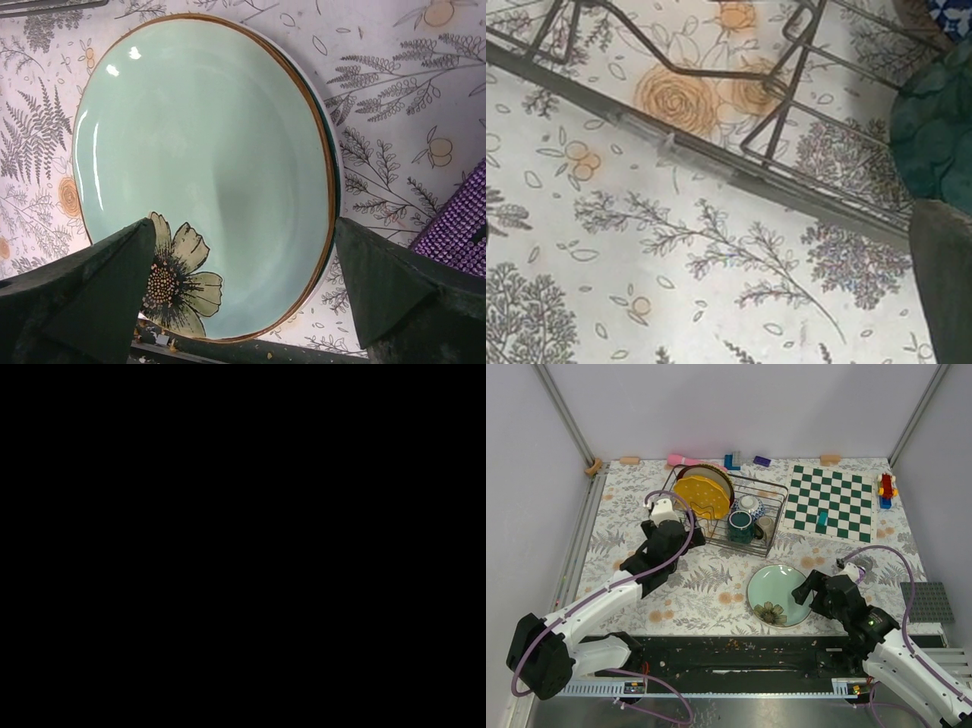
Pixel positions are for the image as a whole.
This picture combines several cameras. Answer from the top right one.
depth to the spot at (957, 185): 300 mm.
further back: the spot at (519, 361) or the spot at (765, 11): The spot at (765, 11).
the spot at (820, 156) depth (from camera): 349 mm.
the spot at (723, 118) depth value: 342 mm.
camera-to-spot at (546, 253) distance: 307 mm.
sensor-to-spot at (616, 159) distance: 323 mm.
